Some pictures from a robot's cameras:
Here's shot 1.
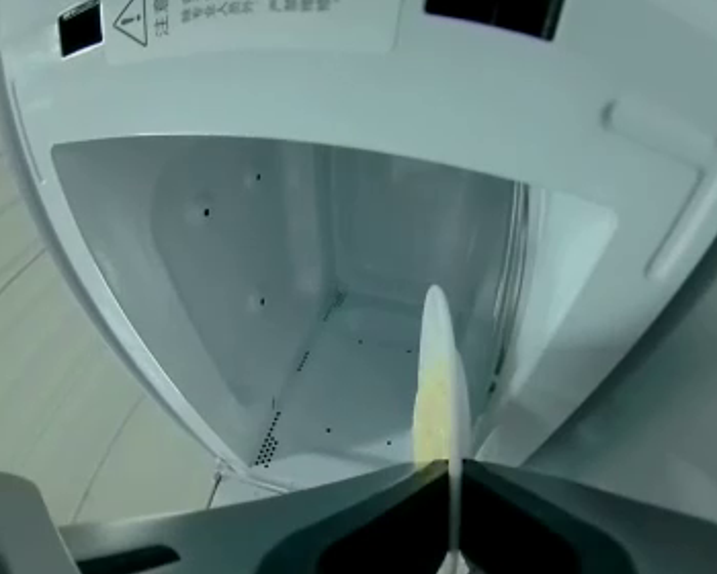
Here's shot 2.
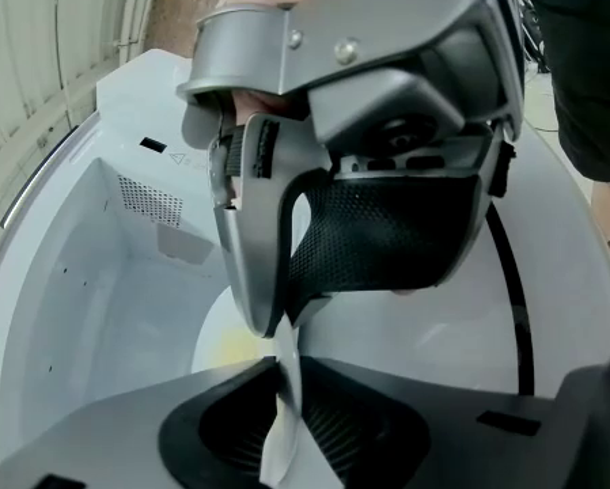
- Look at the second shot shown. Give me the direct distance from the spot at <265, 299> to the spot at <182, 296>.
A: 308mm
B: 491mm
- A: 308mm
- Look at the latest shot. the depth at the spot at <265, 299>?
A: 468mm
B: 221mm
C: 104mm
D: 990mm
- C: 104mm
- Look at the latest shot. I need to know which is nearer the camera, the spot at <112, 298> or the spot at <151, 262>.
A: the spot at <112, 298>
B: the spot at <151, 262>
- A: the spot at <112, 298>
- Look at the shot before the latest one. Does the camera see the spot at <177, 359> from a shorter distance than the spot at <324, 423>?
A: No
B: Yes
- B: Yes
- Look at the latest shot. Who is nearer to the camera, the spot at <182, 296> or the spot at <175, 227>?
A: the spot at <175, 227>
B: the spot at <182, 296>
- A: the spot at <175, 227>
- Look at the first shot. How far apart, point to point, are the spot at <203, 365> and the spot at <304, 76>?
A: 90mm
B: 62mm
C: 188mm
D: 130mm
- C: 188mm
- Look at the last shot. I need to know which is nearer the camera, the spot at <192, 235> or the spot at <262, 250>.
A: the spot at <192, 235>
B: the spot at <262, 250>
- B: the spot at <262, 250>
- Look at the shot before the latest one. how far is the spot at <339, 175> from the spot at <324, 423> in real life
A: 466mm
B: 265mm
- B: 265mm
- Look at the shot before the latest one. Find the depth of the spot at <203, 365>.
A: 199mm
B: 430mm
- A: 199mm
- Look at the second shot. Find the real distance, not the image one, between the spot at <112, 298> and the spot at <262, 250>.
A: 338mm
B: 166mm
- A: 338mm
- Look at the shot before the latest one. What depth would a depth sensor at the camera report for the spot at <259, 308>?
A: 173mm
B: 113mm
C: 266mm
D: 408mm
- C: 266mm
